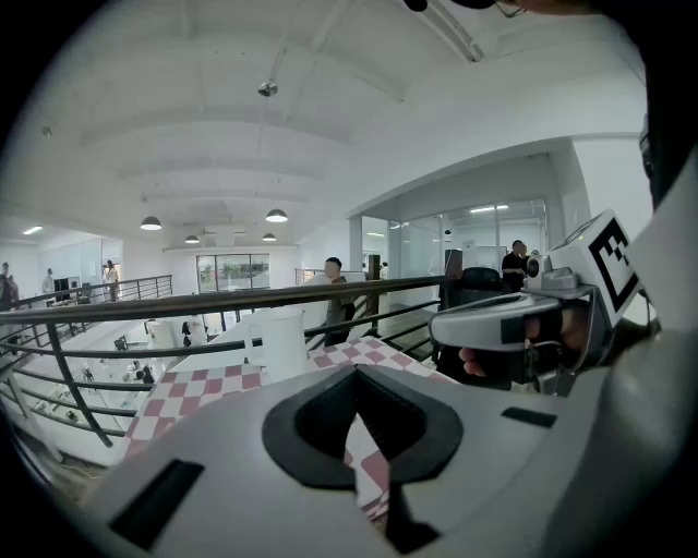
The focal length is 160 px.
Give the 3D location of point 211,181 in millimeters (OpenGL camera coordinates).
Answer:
(-3436, 2470, -2963)

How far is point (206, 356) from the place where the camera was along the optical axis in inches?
62.91

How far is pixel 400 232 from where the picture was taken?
4507mm

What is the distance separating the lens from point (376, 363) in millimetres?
611

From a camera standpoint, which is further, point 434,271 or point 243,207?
point 243,207

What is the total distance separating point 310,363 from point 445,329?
622mm

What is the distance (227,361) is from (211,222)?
536.5 cm

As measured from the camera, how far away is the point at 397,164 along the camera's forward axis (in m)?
1.91

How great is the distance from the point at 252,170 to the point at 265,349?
427.9 cm

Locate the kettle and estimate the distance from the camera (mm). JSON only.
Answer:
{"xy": [286, 343], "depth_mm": 468}

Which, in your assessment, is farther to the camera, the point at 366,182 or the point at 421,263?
the point at 421,263

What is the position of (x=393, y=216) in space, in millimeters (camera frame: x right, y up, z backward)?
(1052, 1614, -3854)

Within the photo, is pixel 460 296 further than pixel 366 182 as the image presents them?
No

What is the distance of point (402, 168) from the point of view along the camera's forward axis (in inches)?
73.04

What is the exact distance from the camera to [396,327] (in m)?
3.02

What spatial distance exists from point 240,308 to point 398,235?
4.52 meters

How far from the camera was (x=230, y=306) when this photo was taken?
0.58 metres

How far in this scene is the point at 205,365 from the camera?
5.113 ft
